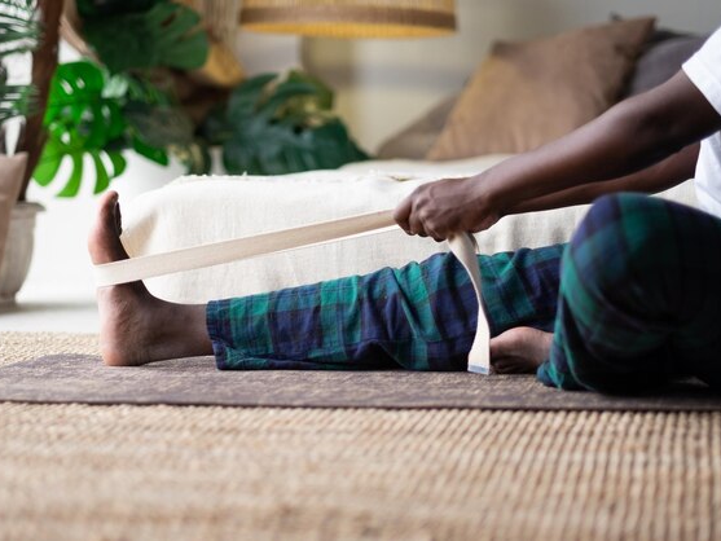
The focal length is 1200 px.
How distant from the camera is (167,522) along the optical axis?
35.1 inches

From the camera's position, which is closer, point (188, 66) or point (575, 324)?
point (575, 324)

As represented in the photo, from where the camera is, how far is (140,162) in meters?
3.81

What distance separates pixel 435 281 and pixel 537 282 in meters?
0.13

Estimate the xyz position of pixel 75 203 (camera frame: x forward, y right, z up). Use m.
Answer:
(4.08, -0.96, 0.23)

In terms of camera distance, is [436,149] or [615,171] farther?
[436,149]

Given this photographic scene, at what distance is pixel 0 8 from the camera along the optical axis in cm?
337

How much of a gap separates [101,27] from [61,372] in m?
2.03

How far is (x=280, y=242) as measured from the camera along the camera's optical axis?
149 centimetres

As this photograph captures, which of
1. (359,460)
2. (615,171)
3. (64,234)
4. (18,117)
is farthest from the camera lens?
(64,234)

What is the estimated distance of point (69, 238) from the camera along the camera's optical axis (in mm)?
4069

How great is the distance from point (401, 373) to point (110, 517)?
2.36ft

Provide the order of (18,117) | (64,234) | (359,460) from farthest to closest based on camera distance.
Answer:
(64,234) > (18,117) > (359,460)

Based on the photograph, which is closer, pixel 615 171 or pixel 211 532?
pixel 211 532

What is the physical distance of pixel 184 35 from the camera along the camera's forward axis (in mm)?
3601

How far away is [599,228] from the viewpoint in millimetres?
1156

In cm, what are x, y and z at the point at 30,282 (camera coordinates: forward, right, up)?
(405, -111, -4)

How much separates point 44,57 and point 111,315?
1.58 m

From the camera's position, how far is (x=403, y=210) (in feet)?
4.65

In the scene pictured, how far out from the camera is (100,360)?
5.81 ft

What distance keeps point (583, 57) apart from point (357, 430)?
88.9 inches

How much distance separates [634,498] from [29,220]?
2480mm

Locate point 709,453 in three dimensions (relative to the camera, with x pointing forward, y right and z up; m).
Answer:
(1.08, 0.31, -0.16)
